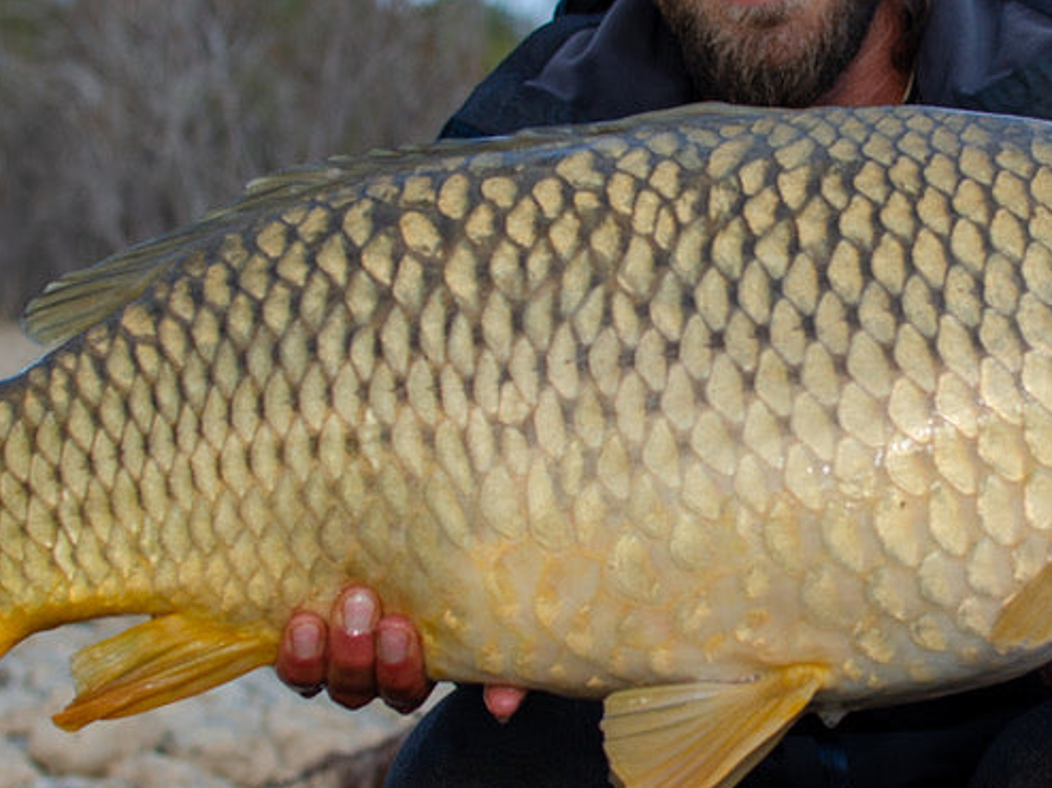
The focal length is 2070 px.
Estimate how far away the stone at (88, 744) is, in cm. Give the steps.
Edge pixels: (25, 744), (163, 738)
True size ≈ 23.2 cm
Apparent size = √((163 - 25)² + (744 - 738)²) = 138 px
Depth = focal length × true size / apparent size = 2070 × 23.2 / 138 = 348.0 cm
